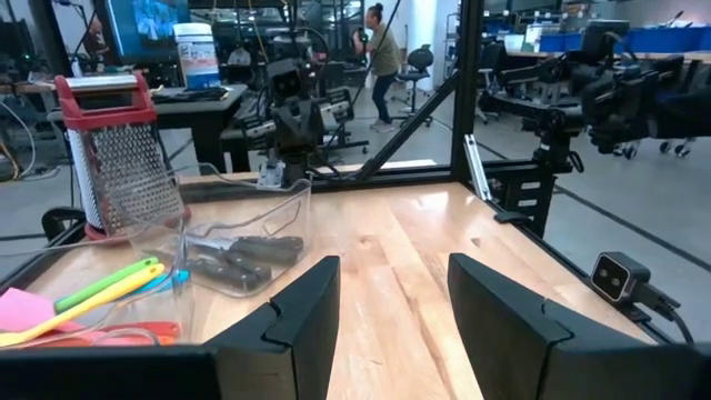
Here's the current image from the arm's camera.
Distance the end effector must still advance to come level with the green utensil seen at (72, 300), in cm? Around 22.8cm
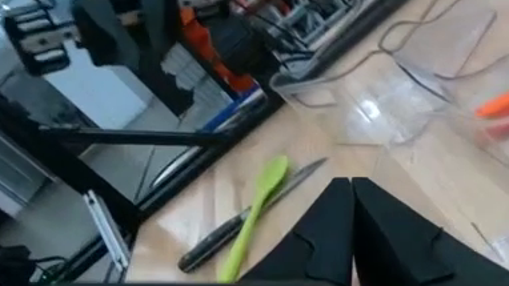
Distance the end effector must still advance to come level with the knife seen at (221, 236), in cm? Around 34.5cm
